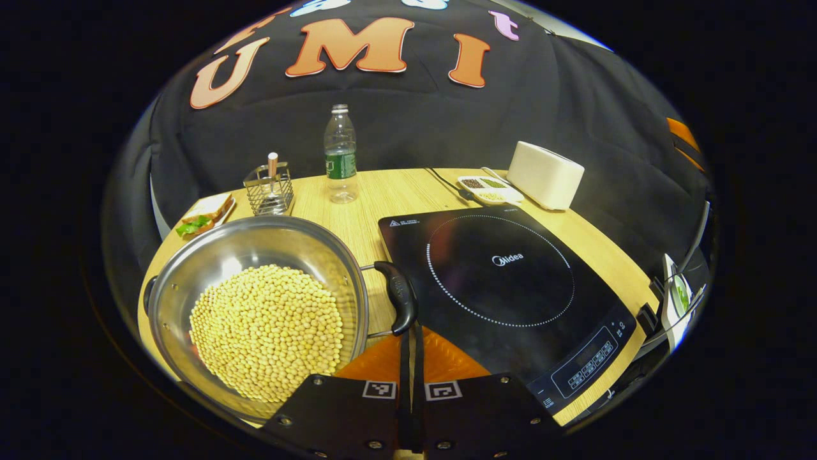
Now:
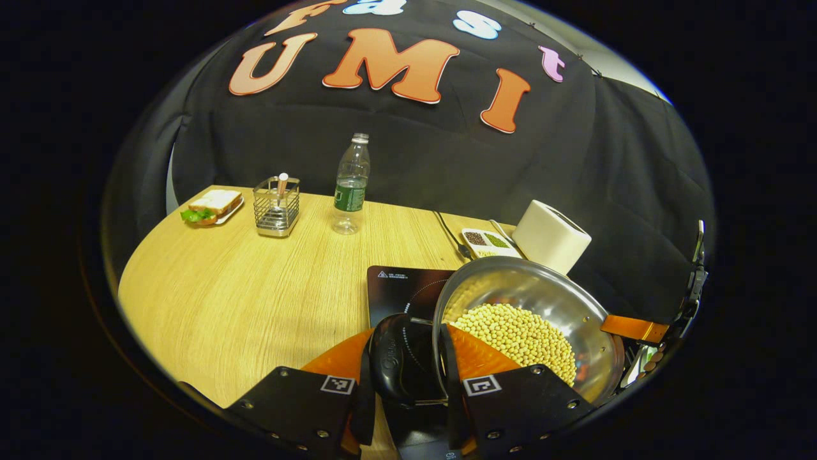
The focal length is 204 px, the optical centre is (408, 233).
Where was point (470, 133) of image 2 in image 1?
[442, 92]
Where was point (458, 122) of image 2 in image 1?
[429, 84]
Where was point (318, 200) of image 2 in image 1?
[309, 182]
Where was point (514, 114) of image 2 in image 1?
[480, 70]
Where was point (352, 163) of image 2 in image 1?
[337, 134]
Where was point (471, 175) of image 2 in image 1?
[452, 130]
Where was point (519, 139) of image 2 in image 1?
[491, 91]
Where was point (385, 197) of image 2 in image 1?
[374, 164]
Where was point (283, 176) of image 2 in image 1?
[272, 156]
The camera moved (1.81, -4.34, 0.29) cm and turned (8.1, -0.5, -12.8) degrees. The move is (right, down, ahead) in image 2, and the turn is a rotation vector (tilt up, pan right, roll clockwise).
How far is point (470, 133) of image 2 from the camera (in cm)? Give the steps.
Same point in image 1: (442, 92)
Lens distortion: too large to triangulate
Depth ≈ 57.4 cm
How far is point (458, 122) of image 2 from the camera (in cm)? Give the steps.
Same point in image 1: (429, 84)
Lens distortion: too large to triangulate
Depth ≈ 54.9 cm
